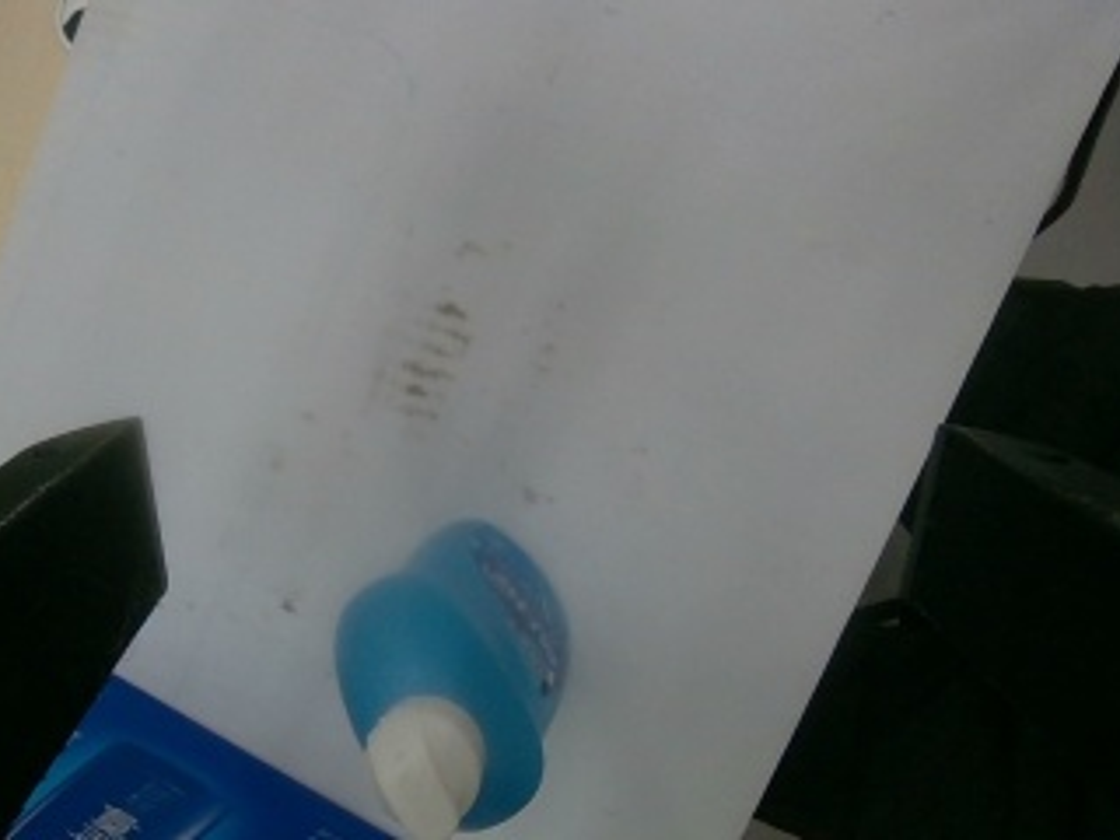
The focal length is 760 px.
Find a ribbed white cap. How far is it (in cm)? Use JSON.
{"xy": [425, 743], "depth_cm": 20.2}
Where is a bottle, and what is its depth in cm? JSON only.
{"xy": [453, 635], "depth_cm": 23.6}
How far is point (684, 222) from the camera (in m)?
0.37
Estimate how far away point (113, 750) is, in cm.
36.7
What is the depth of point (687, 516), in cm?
37.4
